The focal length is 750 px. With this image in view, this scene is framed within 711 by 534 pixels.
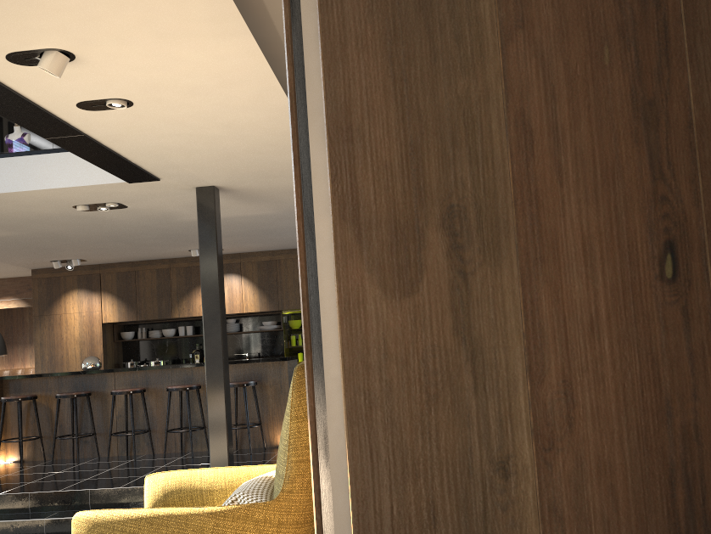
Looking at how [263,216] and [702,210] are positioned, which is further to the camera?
[263,216]

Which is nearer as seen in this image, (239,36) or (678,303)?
(678,303)

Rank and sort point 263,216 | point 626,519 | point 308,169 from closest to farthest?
point 626,519, point 308,169, point 263,216

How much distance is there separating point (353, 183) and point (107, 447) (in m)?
8.51

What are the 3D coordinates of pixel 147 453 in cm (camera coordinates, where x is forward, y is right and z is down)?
(886, -247, 221)

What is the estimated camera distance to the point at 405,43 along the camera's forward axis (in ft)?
4.21

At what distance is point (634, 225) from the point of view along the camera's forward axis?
1221 mm

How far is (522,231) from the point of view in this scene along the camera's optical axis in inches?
48.7

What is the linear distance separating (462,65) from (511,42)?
0.09m

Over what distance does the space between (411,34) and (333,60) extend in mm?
139

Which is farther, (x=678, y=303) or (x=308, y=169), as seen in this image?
(x=308, y=169)

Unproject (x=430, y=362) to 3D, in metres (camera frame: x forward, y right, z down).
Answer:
(1.23, 0.12, 0.16)

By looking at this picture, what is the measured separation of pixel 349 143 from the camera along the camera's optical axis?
128 cm

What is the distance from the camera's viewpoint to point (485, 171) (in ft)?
4.10

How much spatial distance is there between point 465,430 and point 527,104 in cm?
55

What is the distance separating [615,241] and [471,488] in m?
0.46

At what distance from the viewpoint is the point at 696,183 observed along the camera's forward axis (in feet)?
4.00

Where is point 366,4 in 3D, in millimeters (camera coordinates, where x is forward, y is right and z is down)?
(1296, 18, -448)

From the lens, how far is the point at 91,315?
1207 cm

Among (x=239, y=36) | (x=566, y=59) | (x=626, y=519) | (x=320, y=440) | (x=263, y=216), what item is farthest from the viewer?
(x=263, y=216)

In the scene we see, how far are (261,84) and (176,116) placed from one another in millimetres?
792

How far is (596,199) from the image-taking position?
48.5 inches

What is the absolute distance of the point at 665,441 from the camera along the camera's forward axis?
118 centimetres
